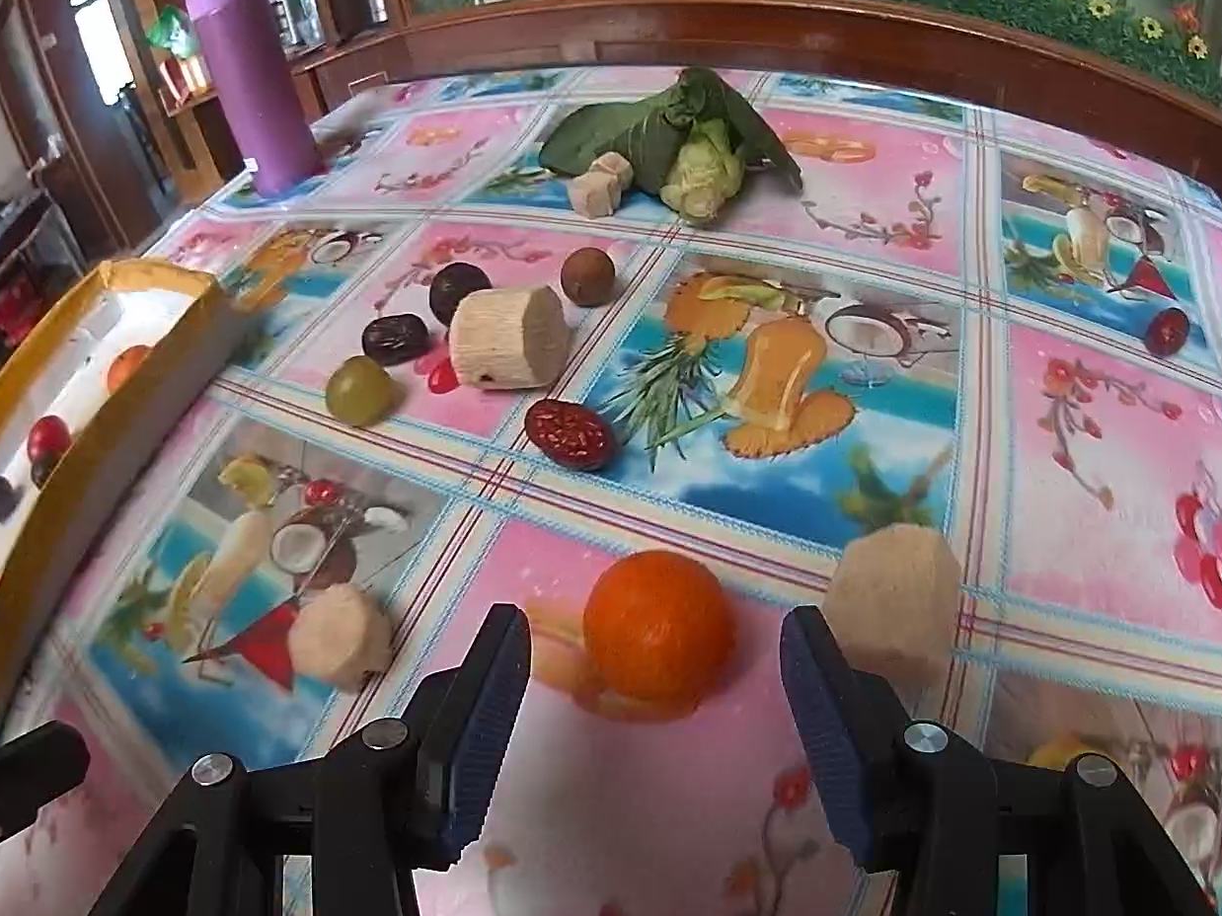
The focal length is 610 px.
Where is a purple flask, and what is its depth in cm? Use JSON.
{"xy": [244, 76], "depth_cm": 31.2}
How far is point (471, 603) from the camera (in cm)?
16.1
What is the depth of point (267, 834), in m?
0.060
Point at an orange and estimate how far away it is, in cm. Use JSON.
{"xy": [654, 624], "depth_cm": 12.4}
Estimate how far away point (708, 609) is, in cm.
12.6
